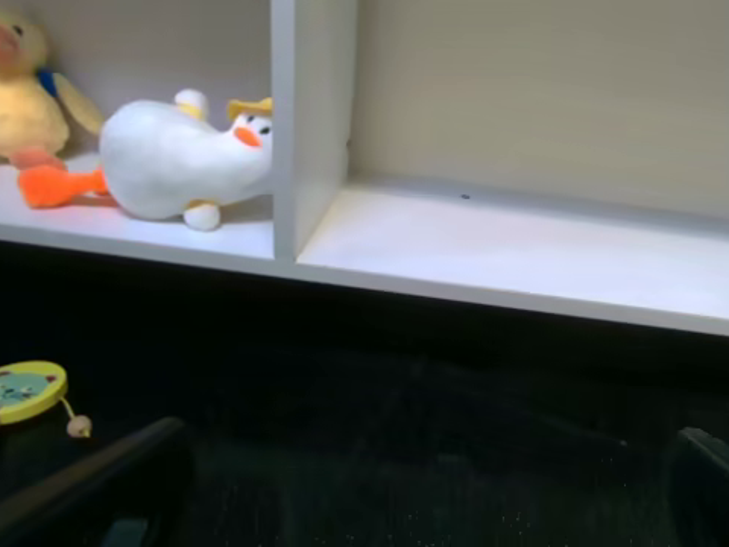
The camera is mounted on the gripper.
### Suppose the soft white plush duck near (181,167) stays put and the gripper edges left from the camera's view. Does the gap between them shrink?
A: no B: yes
B

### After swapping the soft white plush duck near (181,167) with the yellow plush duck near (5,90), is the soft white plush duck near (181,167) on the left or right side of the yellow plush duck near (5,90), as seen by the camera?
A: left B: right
A

